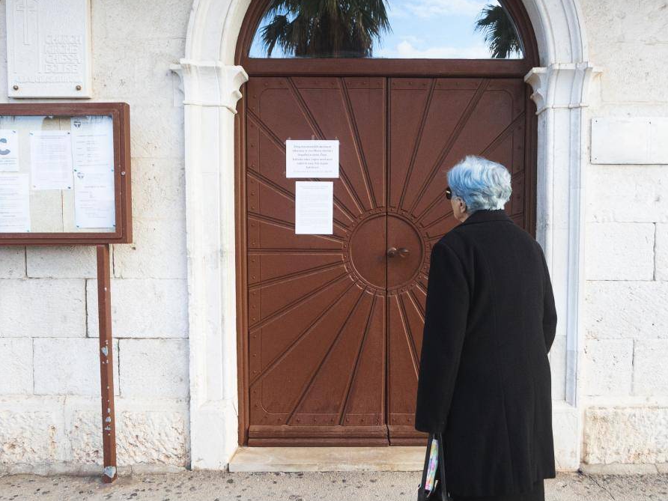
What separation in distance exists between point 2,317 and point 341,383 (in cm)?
203

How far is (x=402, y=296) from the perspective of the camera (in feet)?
12.2

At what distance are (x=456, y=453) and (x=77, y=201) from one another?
251 centimetres

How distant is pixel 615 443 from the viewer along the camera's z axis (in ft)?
10.9

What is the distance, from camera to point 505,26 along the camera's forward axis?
363 centimetres

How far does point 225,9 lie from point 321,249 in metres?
1.49

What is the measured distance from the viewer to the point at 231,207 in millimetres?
3595

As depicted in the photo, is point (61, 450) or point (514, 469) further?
point (61, 450)

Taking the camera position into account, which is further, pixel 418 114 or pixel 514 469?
pixel 418 114

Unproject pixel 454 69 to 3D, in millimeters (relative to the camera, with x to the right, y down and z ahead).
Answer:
(755, -1119, 3616)

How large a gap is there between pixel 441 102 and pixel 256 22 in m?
1.24

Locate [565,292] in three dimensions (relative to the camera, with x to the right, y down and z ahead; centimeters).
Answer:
(135, 24, 332)

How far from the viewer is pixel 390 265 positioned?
3714 millimetres

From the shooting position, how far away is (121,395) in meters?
3.58

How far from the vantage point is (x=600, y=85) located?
3303 mm

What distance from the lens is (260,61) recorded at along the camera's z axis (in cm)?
371

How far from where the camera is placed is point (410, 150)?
367cm

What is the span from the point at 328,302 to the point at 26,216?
69.6 inches

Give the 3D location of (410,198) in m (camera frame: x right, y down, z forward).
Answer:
(0.49, -0.32, 3.68)

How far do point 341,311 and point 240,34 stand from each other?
1.81 meters
